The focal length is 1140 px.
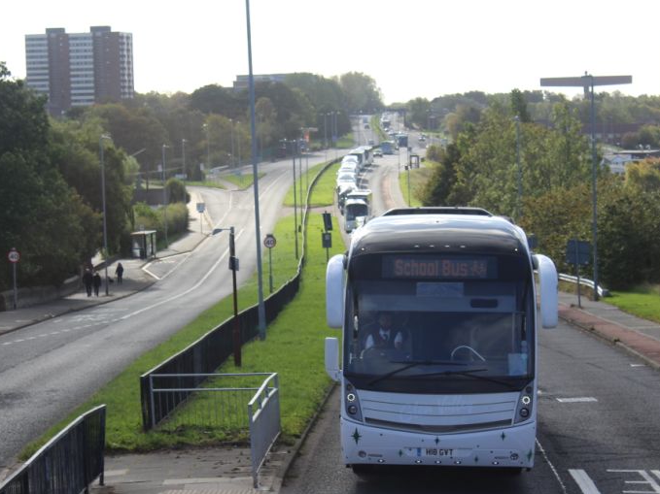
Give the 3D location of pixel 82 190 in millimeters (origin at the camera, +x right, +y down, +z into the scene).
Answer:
(-17399, -3955, 79578)

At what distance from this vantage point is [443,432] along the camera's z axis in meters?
13.0

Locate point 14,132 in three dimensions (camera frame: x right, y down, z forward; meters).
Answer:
(-16.13, -5.86, 57.90)

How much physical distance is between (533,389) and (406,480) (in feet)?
7.24

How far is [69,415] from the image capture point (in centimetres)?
2016

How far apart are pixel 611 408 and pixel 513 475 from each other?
6382mm

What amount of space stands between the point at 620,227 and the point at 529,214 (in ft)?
35.5

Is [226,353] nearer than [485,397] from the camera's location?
No

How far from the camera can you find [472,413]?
13.1 m

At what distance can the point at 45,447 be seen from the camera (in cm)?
1130

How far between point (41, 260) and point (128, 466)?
49.1 metres

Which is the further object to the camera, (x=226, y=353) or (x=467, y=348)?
(x=226, y=353)

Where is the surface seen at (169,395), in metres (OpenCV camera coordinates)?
(-2.71, 2.52, 19.13)

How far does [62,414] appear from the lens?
2097cm

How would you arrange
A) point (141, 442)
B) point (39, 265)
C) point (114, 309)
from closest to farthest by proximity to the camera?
1. point (141, 442)
2. point (114, 309)
3. point (39, 265)

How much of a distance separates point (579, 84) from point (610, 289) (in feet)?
65.0

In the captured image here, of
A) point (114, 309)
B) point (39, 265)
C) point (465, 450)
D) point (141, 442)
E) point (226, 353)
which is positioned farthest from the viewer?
point (39, 265)

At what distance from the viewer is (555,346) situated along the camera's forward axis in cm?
3186

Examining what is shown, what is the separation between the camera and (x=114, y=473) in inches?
592

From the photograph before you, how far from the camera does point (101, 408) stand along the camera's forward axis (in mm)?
13895

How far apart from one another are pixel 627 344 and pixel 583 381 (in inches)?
295

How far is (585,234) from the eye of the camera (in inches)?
2239
